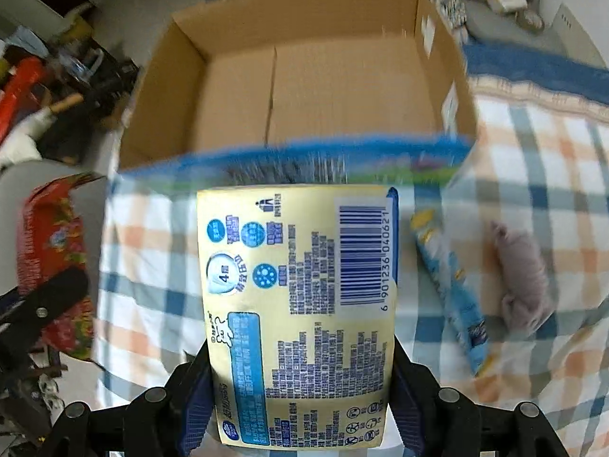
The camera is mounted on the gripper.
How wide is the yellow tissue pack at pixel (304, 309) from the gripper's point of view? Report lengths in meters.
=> approx. 0.06 m
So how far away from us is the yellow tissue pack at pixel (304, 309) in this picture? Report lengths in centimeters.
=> approx. 8 cm
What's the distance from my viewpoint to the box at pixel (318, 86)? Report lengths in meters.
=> approx. 0.34 m
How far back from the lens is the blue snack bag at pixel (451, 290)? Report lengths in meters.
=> approx. 0.27 m
